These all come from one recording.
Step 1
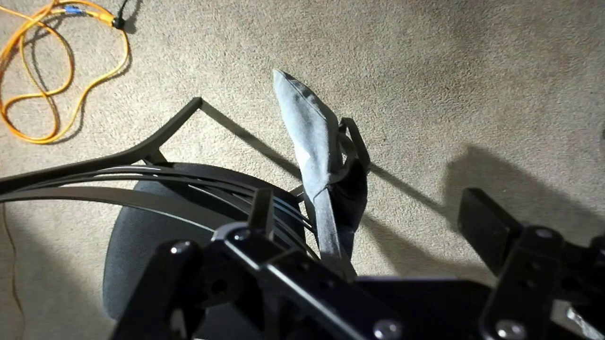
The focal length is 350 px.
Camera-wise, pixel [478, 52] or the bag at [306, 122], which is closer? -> the bag at [306, 122]
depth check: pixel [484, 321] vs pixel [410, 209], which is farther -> pixel [410, 209]
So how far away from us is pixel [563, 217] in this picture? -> 131.7 centimeters
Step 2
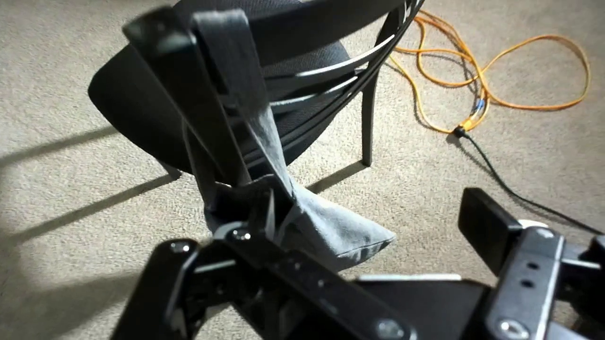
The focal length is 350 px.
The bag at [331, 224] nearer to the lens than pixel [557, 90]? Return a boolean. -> true
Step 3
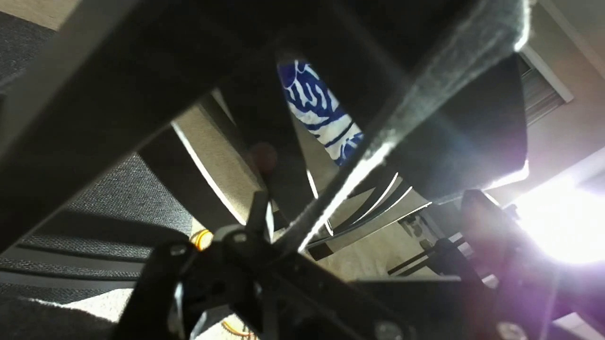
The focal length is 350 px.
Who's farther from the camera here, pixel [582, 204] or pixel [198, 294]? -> pixel [582, 204]
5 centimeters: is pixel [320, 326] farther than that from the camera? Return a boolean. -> true
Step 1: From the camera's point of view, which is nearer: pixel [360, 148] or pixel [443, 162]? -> pixel [360, 148]
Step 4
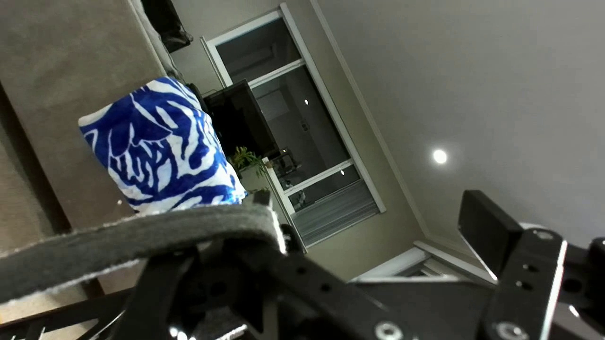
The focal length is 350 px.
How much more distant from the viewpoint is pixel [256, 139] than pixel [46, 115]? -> 267.1 centimeters
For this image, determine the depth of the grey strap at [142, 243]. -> 10.3 centimeters
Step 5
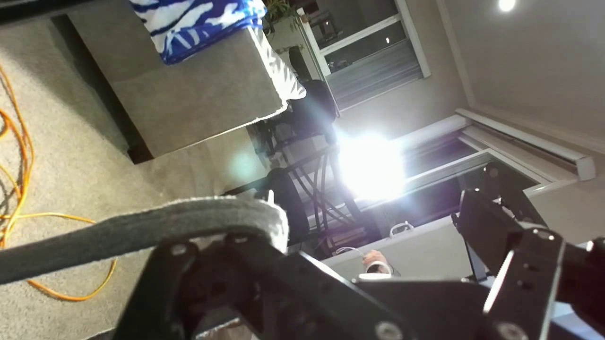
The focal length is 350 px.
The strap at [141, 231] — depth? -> 10.7 centimeters
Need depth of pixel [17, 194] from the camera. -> 104.5 centimeters
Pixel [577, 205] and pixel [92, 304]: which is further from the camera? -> pixel [577, 205]
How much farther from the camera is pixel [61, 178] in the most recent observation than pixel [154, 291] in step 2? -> 111.6 centimeters
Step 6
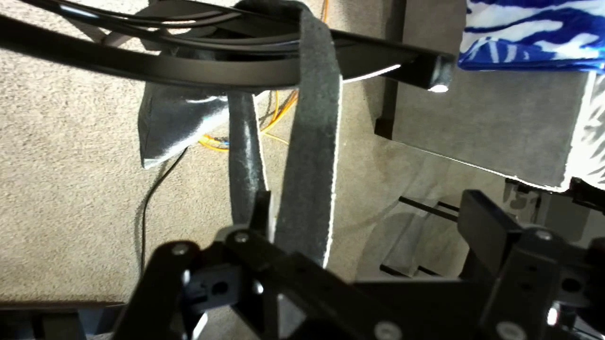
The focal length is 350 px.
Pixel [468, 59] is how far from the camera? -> 105.9 centimeters
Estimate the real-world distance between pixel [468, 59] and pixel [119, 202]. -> 113.0 centimeters
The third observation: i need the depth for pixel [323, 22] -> 7.4 centimeters
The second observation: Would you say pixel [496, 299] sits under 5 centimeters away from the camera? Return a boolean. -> false
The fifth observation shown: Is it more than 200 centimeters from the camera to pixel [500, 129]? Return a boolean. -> true
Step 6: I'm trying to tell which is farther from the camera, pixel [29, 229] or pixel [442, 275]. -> pixel [442, 275]
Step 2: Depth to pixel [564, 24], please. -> 130.6 centimeters
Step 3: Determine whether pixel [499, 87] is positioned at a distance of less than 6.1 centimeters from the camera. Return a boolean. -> false
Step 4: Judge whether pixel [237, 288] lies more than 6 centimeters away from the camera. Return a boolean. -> true
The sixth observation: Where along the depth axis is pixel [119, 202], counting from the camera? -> 101.7 centimeters
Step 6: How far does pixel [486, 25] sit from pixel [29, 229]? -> 135.6 centimeters
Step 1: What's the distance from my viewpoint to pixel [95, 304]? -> 139.8 centimeters
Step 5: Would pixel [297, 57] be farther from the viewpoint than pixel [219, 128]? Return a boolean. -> true
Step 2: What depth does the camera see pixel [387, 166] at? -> 112.1 centimeters
